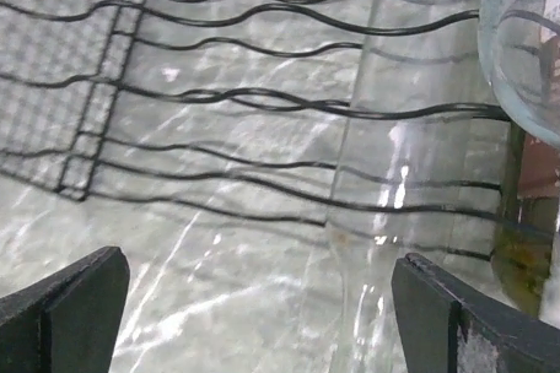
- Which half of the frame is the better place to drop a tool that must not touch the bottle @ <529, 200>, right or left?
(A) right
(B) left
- (B) left
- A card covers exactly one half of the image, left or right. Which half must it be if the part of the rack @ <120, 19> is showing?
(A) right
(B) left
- (A) right
